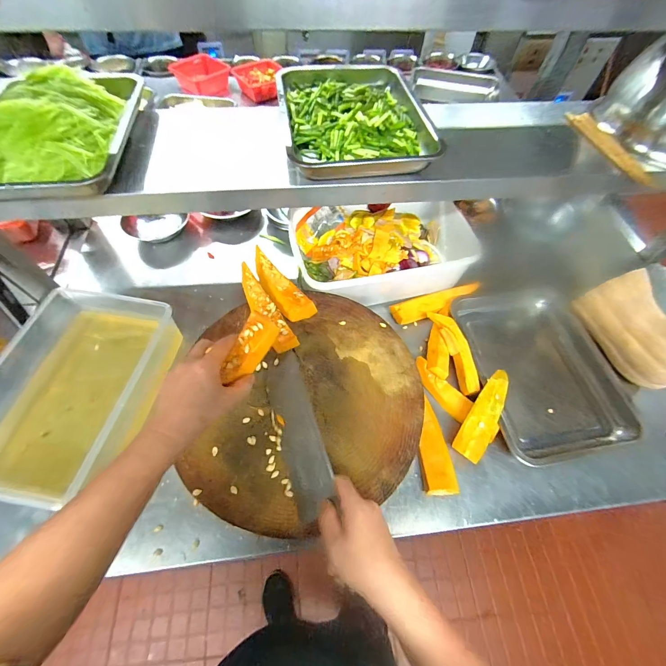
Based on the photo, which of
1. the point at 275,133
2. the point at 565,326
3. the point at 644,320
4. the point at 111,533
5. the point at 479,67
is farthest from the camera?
the point at 479,67

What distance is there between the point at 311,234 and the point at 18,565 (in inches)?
27.03

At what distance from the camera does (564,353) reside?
71.2 centimetres

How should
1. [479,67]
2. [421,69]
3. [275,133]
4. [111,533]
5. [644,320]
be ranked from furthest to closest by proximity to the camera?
[479,67], [421,69], [275,133], [644,320], [111,533]

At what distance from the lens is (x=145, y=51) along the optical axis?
5.119 ft

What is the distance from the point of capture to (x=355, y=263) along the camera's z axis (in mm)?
712

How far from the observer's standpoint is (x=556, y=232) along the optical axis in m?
0.910

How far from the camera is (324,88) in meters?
0.627

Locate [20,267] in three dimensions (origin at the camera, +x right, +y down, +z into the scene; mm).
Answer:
(-624, -131, 636)

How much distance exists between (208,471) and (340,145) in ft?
1.837

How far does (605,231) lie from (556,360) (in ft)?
1.922

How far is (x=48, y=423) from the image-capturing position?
1.822 feet

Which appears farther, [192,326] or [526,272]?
[526,272]

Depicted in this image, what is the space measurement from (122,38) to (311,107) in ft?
5.268

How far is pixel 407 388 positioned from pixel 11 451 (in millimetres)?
662

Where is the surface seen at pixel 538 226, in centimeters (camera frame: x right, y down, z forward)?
(59.5, -30.8, 92.4)

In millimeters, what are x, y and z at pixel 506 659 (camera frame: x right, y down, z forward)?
(589, 1108, 1082)

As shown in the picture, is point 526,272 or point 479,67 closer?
point 526,272

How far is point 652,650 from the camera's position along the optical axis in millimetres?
1134

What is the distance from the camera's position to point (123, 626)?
105.1cm

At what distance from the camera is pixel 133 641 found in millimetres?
1045

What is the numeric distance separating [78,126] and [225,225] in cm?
42.1
